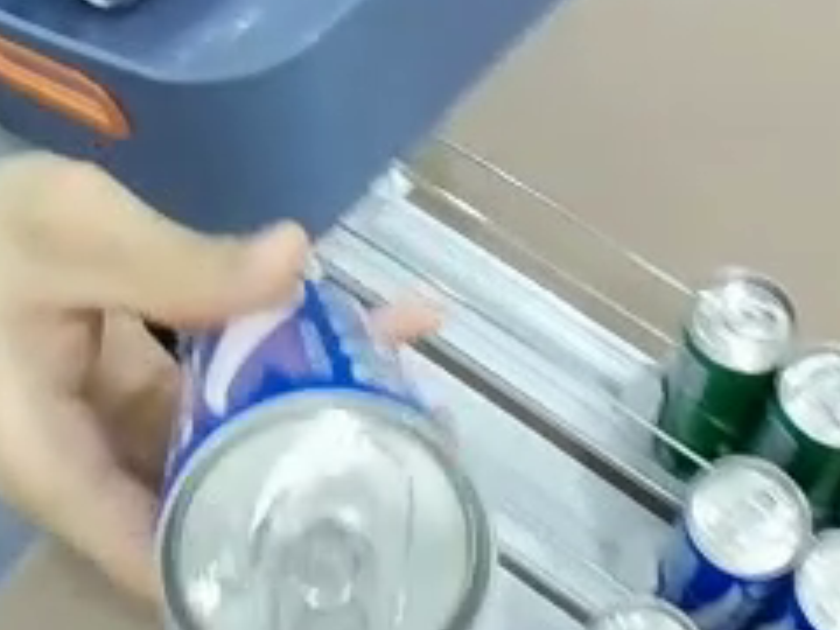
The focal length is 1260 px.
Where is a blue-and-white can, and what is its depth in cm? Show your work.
Pixel: (736, 544)
Opposite edges: (677, 526), (784, 576)
Apparent size = √((784 − 677)² + (576 − 526)²) = 118 px
Actual size ≈ 4.9 cm
Distance from the camera = focal length × actual size / apparent size = 1260 × 4.9 / 118 = 52.3 cm
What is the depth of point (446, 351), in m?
0.691
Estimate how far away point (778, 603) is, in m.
0.516
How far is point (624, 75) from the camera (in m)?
0.787
